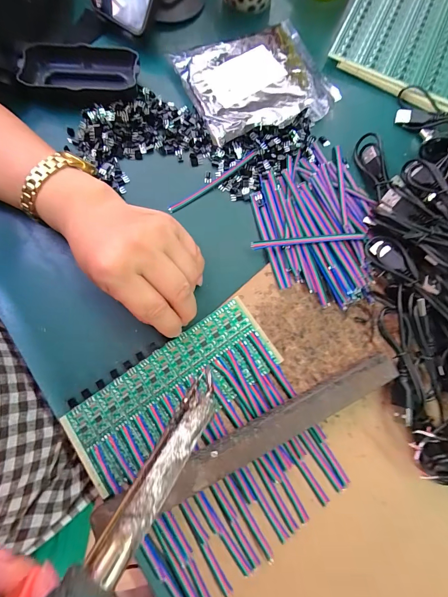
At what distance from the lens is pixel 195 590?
222mm

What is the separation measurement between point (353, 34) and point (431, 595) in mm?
497

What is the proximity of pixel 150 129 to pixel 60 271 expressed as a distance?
0.539 feet

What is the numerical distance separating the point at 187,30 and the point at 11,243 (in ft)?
1.00

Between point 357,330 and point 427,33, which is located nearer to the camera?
point 357,330

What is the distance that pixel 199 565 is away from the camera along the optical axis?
0.23 m

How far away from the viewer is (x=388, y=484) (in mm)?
241

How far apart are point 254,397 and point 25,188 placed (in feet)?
0.79

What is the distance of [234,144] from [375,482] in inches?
12.11

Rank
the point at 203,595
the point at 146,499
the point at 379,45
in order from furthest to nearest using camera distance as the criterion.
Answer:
the point at 379,45 → the point at 203,595 → the point at 146,499

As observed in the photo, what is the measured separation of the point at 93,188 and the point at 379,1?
38.5 cm

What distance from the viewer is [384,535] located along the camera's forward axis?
23.3 cm

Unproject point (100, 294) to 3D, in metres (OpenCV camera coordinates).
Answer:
(-0.106, -0.005, 0.261)

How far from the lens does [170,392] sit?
0.24 metres

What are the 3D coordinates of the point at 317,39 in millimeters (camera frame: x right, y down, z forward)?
(104, -287, 312)

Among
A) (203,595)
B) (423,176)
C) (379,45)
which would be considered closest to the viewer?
(203,595)

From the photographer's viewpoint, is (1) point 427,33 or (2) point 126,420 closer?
(2) point 126,420

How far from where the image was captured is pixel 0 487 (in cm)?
29.0

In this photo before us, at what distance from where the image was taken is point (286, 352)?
0.26m

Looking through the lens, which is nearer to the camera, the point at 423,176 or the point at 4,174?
the point at 4,174

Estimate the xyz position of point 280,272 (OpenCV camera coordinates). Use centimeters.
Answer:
(4.9, -2.4, 26.5)

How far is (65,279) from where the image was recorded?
263 millimetres

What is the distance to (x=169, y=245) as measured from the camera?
0.686 ft
